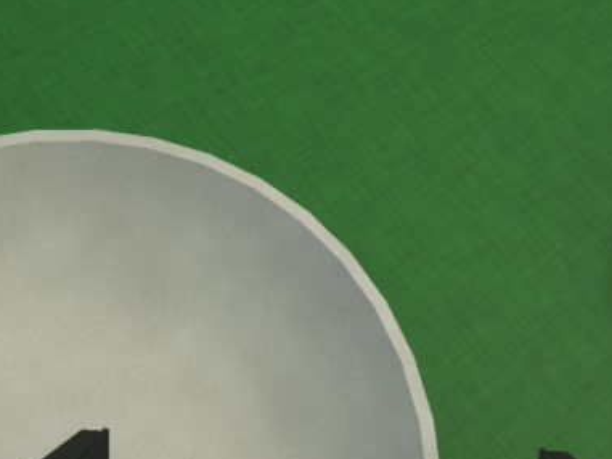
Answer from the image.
Pixel (76, 211) and pixel (256, 164): which is further from the camera? Answer in a sentence.
Looking at pixel (76, 211) and pixel (256, 164), the one further back is pixel (256, 164).
Pixel (376, 101) and pixel (270, 291): which is further from the camera? Answer in a sentence.
Looking at pixel (376, 101) and pixel (270, 291), the one further back is pixel (376, 101).
Distance of pixel (402, 323) from the lens? Answer in a sentence.
Looking through the camera, pixel (402, 323) is about 221 mm away.
